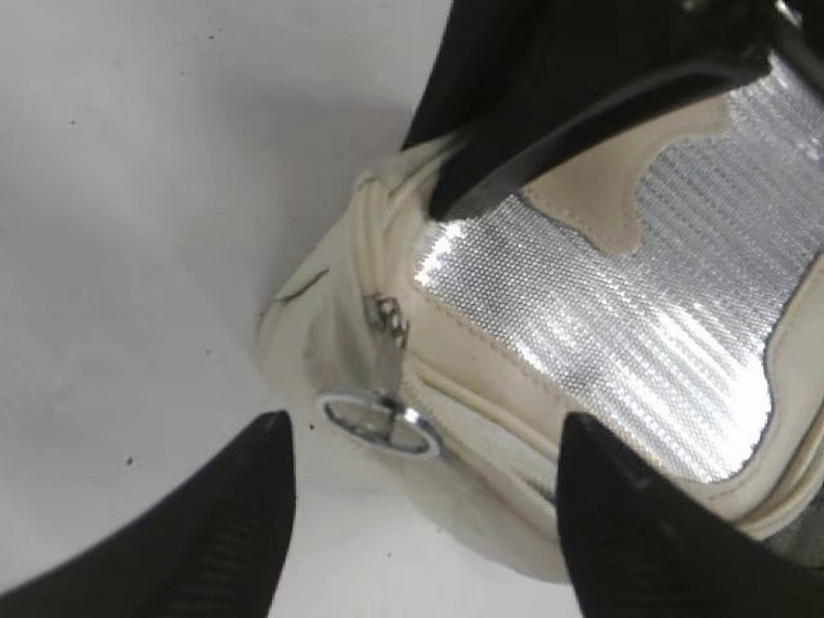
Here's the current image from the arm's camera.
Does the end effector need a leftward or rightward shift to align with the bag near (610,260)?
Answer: right
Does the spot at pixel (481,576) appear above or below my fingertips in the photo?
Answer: below
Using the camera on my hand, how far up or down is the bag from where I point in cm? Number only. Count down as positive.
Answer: -2
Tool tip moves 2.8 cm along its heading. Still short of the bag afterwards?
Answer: yes
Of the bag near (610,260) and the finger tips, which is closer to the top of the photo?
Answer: the bag near (610,260)
